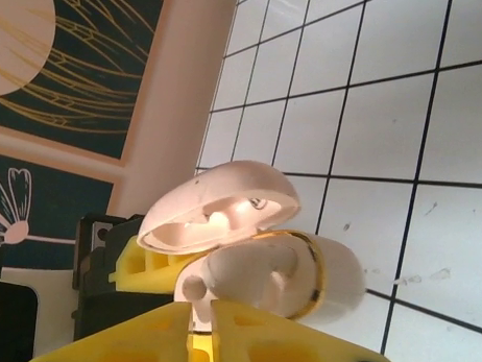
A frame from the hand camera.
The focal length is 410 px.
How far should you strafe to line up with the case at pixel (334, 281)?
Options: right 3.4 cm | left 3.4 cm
right 3.4 cm
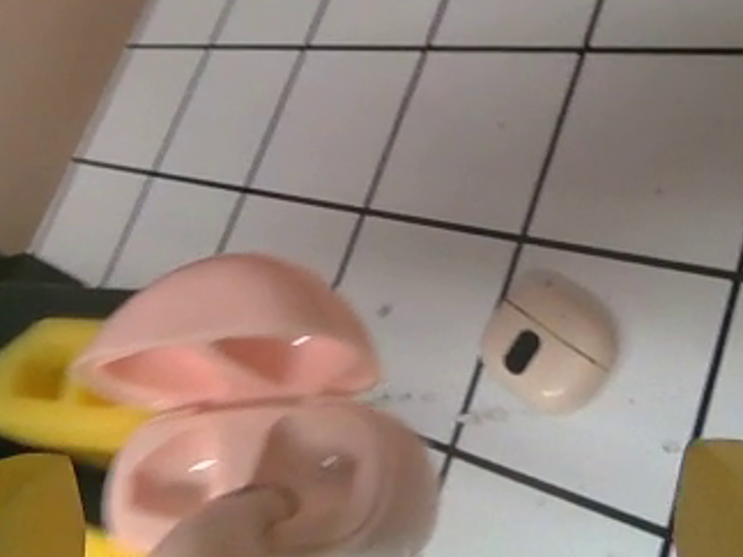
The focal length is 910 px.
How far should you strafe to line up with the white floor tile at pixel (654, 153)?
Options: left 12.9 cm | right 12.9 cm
right 12.9 cm
